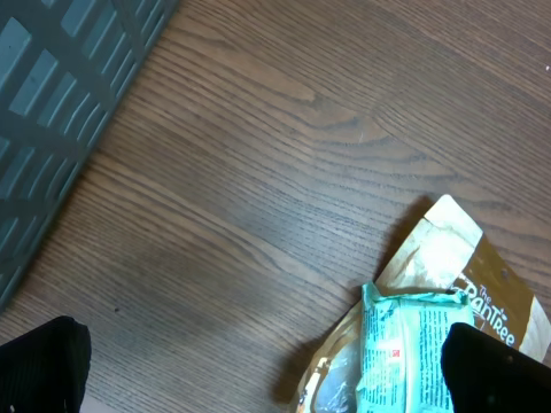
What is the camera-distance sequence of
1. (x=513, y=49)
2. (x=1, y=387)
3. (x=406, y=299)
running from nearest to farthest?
(x=1, y=387), (x=406, y=299), (x=513, y=49)

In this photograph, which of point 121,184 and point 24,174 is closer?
point 24,174

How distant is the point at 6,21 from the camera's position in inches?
4.62

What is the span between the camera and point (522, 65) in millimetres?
317

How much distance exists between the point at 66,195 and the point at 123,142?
0.182ft

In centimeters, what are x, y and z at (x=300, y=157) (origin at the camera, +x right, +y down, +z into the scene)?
(1.9, -3.8, 29.2)

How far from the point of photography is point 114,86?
0.234 meters

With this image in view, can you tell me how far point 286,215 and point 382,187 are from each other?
0.081m

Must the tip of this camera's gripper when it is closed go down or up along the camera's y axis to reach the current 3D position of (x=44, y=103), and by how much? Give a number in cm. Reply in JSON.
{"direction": "up", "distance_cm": 8.1}

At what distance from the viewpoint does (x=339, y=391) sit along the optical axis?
268 mm

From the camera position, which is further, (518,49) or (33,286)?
(518,49)

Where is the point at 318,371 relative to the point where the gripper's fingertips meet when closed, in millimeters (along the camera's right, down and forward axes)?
(34, 82, 168)

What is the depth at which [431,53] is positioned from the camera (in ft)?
1.009

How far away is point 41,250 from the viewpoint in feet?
0.872

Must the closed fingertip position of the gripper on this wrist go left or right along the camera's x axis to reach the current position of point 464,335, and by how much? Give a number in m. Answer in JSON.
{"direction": "right", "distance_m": 0.049}

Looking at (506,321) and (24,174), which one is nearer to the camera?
(24,174)

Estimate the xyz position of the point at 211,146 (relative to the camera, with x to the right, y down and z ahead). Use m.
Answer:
(-0.049, -0.046, 0.283)

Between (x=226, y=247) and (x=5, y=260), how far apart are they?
0.141 metres

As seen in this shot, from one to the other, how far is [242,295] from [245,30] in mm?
205

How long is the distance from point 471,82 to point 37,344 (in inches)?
13.49

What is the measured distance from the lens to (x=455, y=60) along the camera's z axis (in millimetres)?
310

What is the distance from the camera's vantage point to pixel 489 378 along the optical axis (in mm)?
79

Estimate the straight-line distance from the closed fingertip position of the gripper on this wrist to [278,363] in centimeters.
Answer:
21.0

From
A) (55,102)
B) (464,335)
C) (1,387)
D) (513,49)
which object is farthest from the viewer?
(513,49)

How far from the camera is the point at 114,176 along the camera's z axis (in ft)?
0.898

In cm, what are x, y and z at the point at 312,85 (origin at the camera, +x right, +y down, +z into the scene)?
(2.9, -9.5, 29.5)

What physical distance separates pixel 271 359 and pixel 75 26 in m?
0.248
